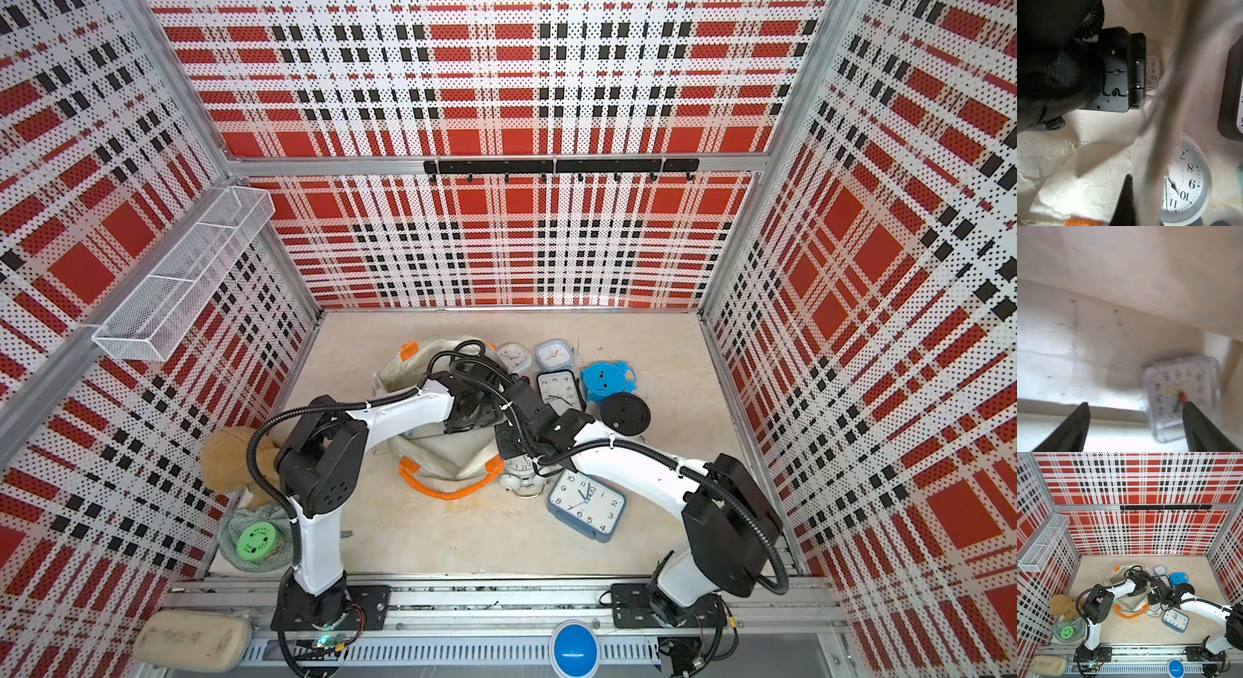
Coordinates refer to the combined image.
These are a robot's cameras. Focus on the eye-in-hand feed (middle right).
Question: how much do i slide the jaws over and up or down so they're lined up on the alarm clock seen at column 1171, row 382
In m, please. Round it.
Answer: right: 0.03, up: 0.00

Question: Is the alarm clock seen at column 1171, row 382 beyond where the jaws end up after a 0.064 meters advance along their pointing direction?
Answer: no

